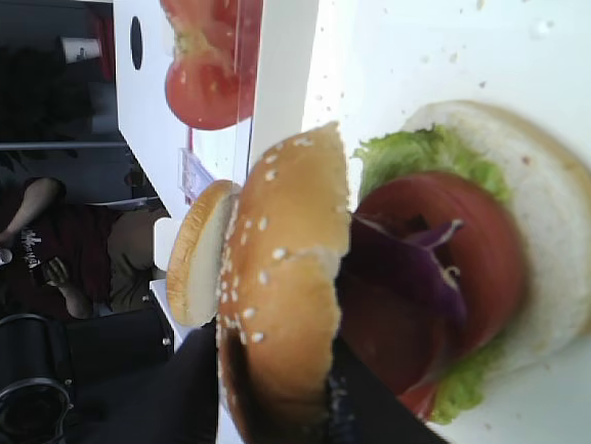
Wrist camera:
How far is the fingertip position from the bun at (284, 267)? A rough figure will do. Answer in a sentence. Distance is 4 centimeters.
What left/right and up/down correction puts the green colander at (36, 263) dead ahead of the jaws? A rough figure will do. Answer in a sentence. The camera can't see the green colander from here.
